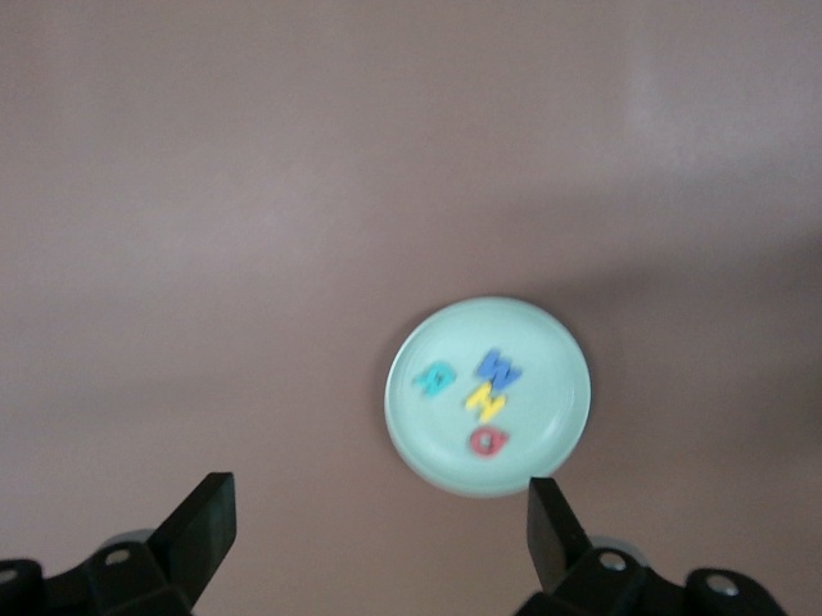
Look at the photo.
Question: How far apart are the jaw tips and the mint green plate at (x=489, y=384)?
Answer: I estimate 13.7 in.

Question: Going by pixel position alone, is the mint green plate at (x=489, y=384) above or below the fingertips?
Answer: The mint green plate at (x=489, y=384) appears above the fingertips in the photo.

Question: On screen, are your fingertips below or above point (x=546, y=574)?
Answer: In the image, the fingertips are above point (x=546, y=574).

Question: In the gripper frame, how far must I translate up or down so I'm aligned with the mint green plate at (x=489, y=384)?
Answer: The gripper should go 1.5 in down.

